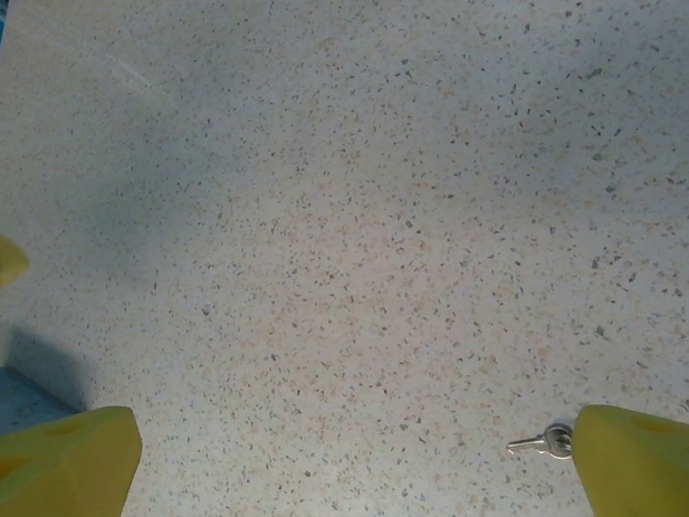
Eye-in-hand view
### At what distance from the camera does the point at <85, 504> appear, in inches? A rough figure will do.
The point at <85, 504> sits about 3 in away.

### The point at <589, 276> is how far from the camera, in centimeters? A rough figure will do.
I'd say 21 cm.

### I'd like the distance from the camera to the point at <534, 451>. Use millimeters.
Around 204 mm.

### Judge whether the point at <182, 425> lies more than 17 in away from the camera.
no

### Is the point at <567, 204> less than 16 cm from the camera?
no

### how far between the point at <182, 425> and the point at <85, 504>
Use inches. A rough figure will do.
Estimated: 10 in.

